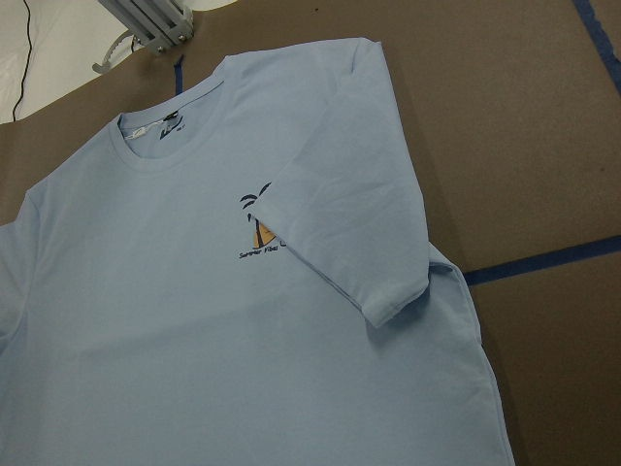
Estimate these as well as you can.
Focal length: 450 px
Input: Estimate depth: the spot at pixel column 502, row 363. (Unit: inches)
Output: It's roughly 11.4in from the lens.
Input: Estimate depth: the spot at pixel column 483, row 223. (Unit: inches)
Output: It's roughly 12.8in from the lens.
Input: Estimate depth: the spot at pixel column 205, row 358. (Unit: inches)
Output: It's roughly 15.3in from the lens.
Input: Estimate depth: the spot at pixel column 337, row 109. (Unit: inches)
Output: It's roughly 16.4in from the lens.
